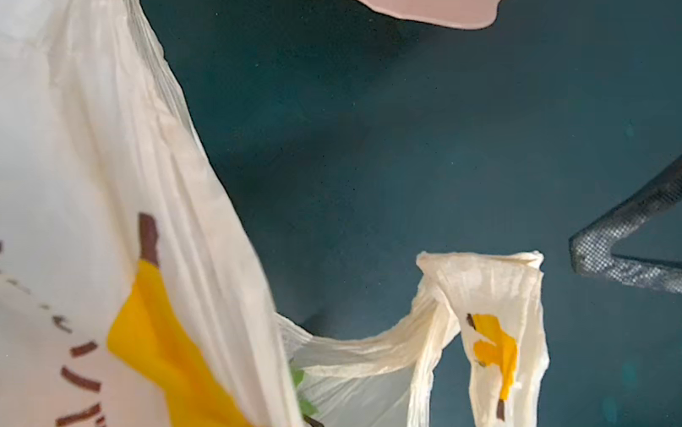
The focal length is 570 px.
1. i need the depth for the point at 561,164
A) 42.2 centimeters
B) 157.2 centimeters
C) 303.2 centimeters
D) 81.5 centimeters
A
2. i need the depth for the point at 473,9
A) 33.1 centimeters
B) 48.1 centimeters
A
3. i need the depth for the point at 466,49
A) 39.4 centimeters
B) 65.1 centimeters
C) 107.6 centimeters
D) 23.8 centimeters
A
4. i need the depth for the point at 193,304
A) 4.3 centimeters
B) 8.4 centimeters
B
